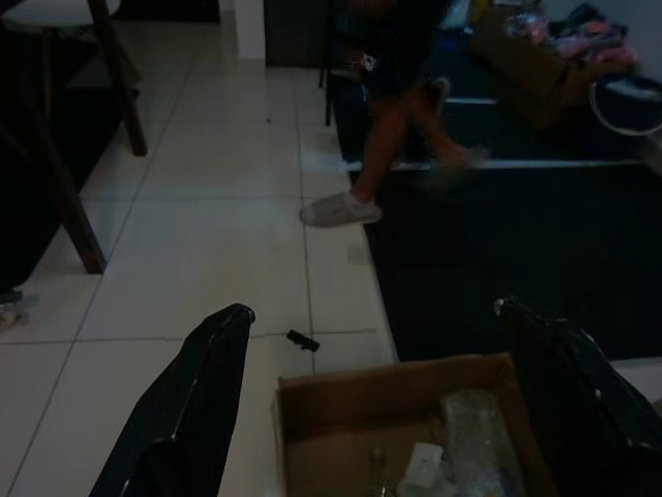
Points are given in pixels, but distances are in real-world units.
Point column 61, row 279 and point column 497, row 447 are 106.2 centimetres apart.
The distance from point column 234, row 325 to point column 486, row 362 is 77.7 centimetres.
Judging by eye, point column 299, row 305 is 104.5 centimetres from the camera.
